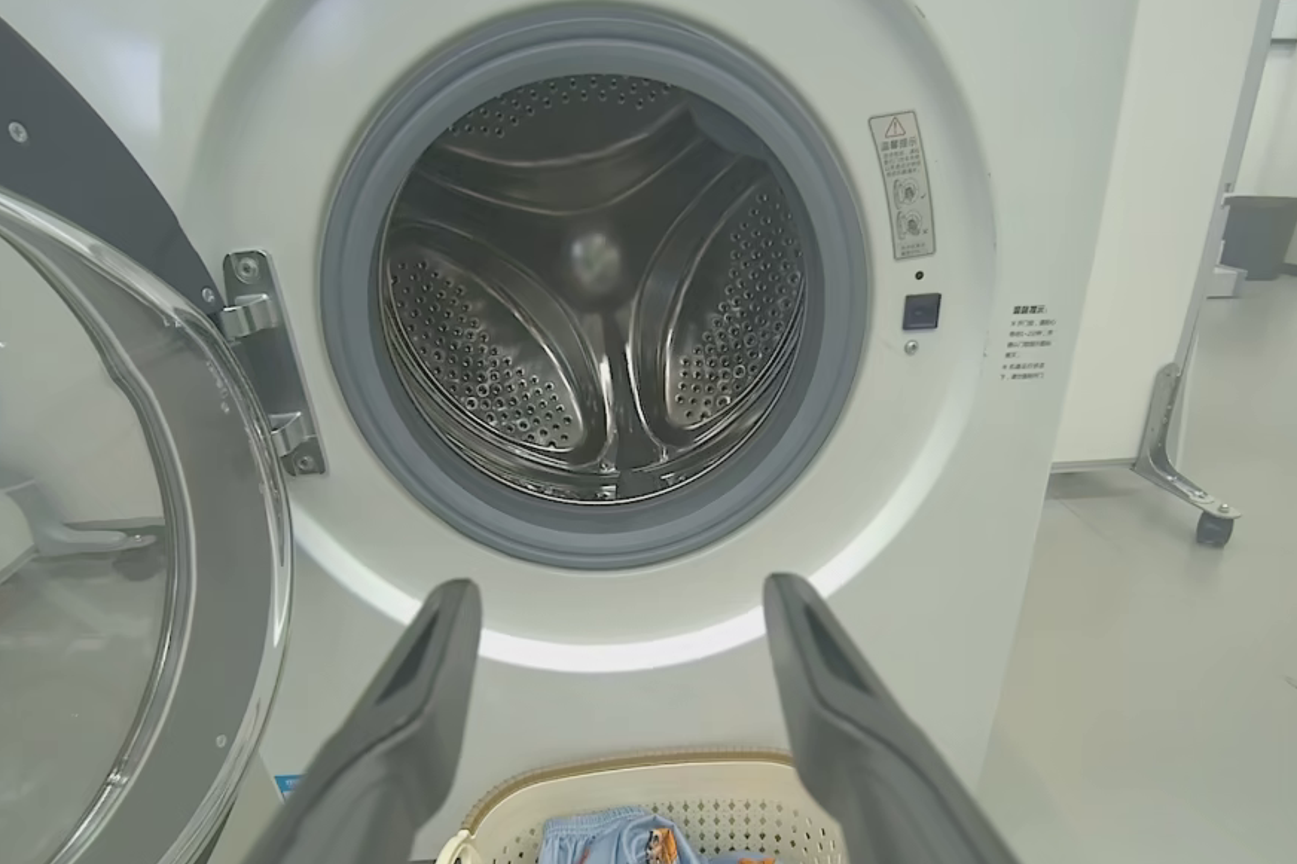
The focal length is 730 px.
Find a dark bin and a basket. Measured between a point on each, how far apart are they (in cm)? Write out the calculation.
Dark bin: at (1263, 217), depth ≈ 261.9 cm
Basket: at (734, 797), depth ≈ 54.9 cm
Difference in the image plane ≈ 271.5 cm
Depth difference = 261.9 - 54.9 = 207.0 cm
Straight-line distance = sqrt(difference in the image plane^2 + depth difference^2) = sqrt(271.5^2 + 207.0^2) = 341.4 cm
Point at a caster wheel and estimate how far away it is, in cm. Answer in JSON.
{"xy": [1217, 525], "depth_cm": 107.2}
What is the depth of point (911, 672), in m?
0.528
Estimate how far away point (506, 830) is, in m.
0.517
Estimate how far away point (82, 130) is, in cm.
29.2
